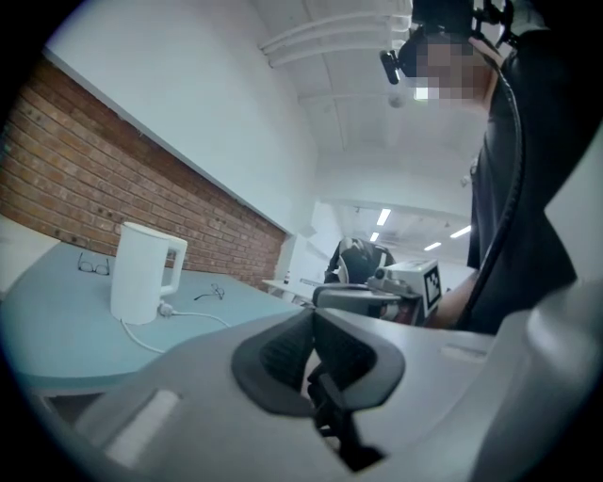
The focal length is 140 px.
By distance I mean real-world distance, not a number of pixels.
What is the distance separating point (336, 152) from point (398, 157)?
1079mm

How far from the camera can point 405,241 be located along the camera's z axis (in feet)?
15.752

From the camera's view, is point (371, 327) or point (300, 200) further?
point (300, 200)

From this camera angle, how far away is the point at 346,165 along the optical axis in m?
2.207

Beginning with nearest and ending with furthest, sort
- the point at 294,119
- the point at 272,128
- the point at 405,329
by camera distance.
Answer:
the point at 405,329
the point at 272,128
the point at 294,119

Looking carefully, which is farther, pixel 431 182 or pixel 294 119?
pixel 431 182

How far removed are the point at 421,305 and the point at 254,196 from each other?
131.4 centimetres

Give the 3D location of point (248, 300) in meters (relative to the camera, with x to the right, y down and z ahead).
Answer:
(-0.317, 0.347, 0.713)

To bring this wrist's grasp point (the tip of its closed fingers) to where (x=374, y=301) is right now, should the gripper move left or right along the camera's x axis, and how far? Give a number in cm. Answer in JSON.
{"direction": "right", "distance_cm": 7.0}

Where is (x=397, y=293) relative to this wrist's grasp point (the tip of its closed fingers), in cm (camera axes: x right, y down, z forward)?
(10.8, 1.7, 4.6)

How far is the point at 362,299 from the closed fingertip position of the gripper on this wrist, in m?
0.068

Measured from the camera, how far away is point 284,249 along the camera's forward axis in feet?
6.721

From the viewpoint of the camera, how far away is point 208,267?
100.7 centimetres

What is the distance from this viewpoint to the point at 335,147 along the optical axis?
225.0 cm

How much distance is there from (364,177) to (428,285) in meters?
2.293

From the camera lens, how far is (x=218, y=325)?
38.7 centimetres

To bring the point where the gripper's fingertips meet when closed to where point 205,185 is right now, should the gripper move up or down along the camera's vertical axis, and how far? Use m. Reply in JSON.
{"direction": "up", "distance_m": 0.438}

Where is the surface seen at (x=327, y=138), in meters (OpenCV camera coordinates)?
(0.368, -1.698, 2.124)

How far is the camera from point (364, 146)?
7.209ft

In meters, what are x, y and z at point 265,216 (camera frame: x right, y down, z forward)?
(-0.423, -0.230, 1.438)

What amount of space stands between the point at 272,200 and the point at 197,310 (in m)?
1.239

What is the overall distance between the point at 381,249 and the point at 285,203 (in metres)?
1.253

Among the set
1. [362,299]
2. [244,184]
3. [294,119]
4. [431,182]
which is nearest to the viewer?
[362,299]

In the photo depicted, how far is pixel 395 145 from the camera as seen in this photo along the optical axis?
1.918m

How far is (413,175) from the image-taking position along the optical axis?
1.809 meters

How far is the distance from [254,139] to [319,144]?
1624 mm

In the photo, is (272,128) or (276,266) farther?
(276,266)
